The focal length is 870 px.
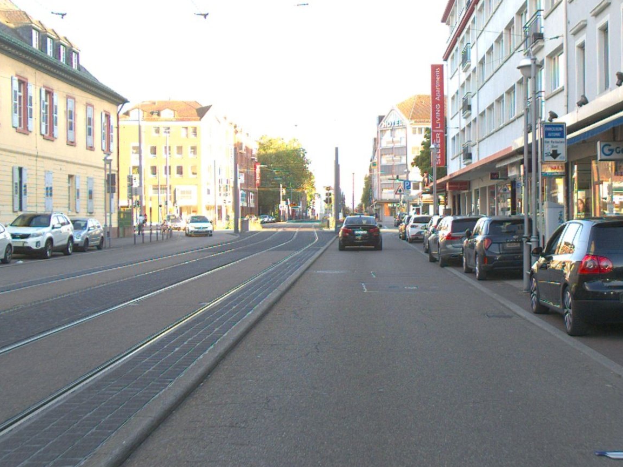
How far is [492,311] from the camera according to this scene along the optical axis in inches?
558

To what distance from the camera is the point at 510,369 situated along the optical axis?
28.6 ft

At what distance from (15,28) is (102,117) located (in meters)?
9.79

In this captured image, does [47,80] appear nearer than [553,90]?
No

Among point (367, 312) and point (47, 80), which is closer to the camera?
point (367, 312)

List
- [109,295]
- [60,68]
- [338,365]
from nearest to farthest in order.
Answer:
1. [338,365]
2. [109,295]
3. [60,68]

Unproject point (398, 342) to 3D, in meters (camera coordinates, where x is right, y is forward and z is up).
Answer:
(1.07, 10.73, -1.27)

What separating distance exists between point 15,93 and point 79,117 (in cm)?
950

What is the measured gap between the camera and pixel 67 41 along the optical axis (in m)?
54.2

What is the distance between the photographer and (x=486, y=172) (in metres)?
43.2

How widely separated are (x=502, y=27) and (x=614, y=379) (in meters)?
34.4

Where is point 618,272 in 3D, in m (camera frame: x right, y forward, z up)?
(3.76, 10.41, -0.46)

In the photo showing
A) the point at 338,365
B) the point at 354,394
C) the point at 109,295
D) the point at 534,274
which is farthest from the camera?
the point at 109,295

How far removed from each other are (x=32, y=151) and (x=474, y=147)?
2420 centimetres

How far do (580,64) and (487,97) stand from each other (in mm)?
19097

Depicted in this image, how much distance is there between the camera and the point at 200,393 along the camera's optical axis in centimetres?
770

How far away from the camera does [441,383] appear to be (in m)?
8.01

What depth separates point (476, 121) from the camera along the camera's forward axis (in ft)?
170

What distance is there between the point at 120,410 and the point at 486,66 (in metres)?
41.7

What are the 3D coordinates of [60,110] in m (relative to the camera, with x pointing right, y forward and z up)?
(-13.59, 48.68, 6.42)

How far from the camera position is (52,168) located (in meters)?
47.4

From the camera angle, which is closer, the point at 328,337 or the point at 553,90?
the point at 328,337

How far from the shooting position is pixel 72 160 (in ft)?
166
